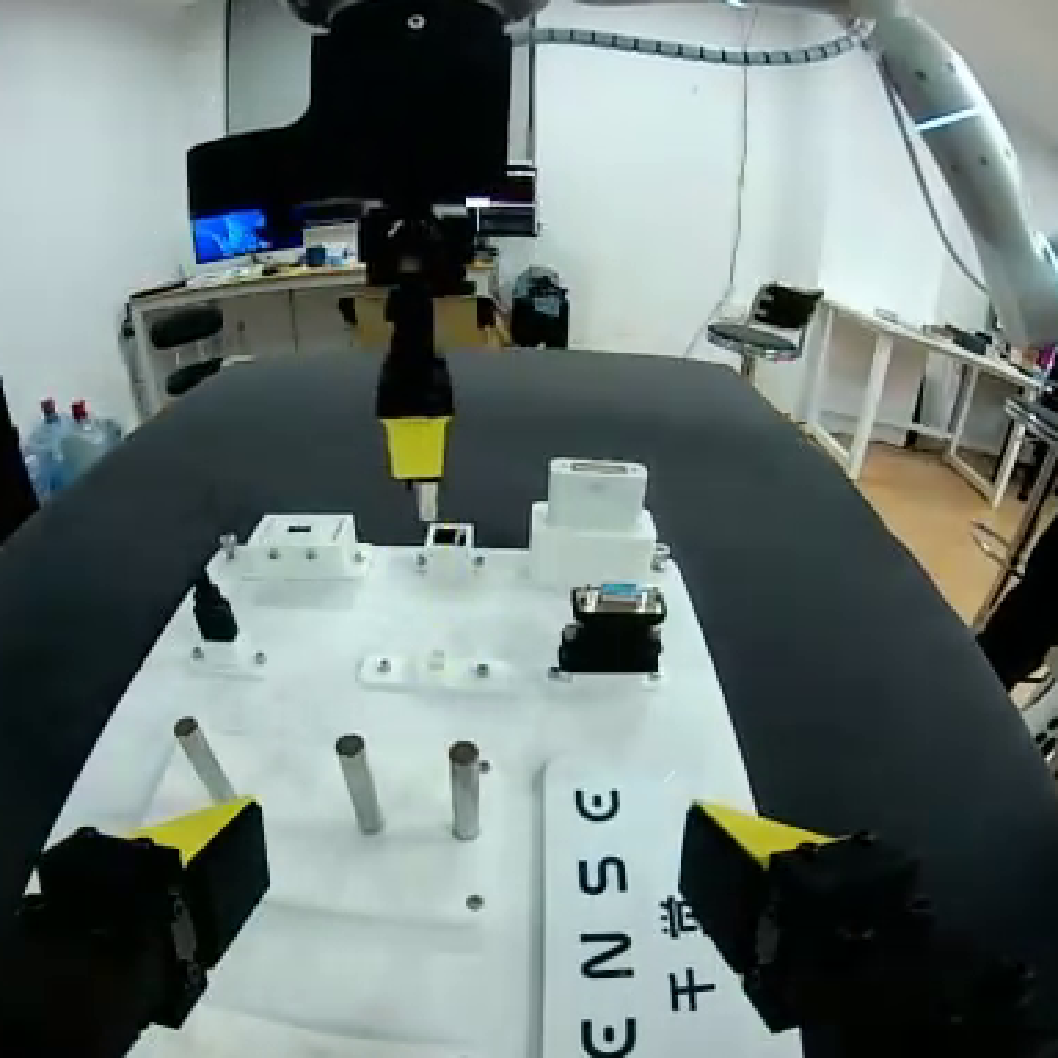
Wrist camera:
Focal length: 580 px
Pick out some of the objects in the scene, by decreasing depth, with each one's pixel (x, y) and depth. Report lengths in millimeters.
stool: [180, 329], 1844 mm
white desk: [894, 334], 1745 mm
stool: [775, 326], 1730 mm
plastic water bottle: [86, 439], 1553 mm
plastic water bottle: [42, 450], 1527 mm
metal peg: [188, 731], 148 mm
metal peg: [351, 750], 146 mm
metal peg: [464, 759], 144 mm

